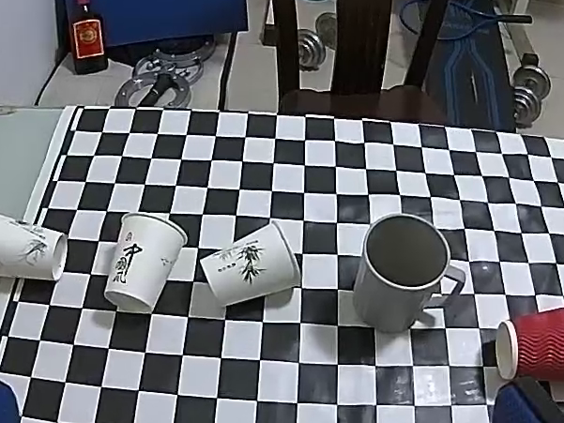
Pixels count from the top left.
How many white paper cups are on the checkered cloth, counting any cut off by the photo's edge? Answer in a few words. Three cups
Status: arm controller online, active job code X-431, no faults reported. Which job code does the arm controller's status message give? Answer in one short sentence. The active job code is X-431.
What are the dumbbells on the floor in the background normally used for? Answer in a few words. Strength training
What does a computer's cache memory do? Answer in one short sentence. It keeps frequently used data close at hand so it can be accessed faster.
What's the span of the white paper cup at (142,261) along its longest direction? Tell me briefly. At full length, the white paper cup at (142,261) measures close to 10.4cm.
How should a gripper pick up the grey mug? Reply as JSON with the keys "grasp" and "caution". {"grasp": "close on the handle or around the body", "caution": "keep it upright in case it holds liquid"}
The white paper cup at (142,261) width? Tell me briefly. From the image, the width of the white paper cup at (142,261) is estimated at 6.2cm.
